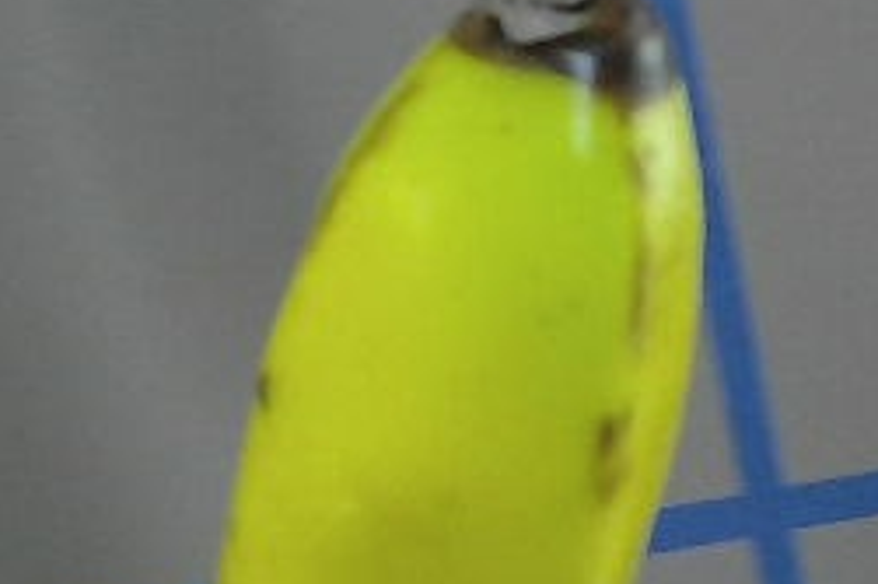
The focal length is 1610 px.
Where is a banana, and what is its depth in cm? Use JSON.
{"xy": [480, 347], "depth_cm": 11.9}
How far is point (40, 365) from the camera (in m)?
0.37
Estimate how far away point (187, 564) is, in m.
0.37
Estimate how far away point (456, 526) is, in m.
0.12
